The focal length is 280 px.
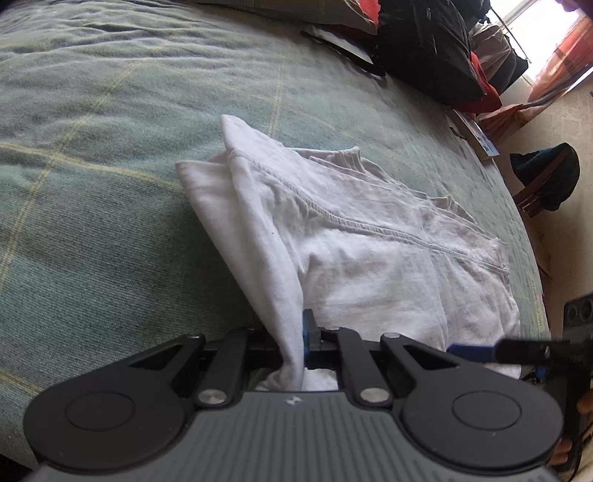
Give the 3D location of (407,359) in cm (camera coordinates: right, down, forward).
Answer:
(3.5, 3.3, 7.5)

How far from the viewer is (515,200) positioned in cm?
111.7

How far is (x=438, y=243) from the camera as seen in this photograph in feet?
0.915

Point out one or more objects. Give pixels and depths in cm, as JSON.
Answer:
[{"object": "white garment", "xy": [370, 252], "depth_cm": 21.6}, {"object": "black bag", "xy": [426, 48], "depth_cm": 44.3}, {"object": "green checked bedspread", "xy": [92, 185], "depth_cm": 14.1}]

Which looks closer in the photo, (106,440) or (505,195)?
(106,440)

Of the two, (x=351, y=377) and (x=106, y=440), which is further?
(x=351, y=377)

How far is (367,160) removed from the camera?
28.3 cm

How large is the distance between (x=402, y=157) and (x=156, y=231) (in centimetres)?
32.7

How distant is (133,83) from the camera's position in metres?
0.190

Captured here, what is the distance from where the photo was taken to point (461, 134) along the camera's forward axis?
0.672 meters

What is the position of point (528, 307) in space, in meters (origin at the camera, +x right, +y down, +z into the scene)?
(0.507, 0.123, 0.428)

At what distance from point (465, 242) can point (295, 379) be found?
1.073ft

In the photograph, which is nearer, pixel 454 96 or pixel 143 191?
pixel 143 191

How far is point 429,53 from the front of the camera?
0.445 metres

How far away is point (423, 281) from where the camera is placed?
0.236 m

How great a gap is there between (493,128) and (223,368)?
8.099 feet

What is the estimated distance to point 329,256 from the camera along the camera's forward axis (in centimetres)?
19.2

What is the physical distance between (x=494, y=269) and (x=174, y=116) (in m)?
0.452
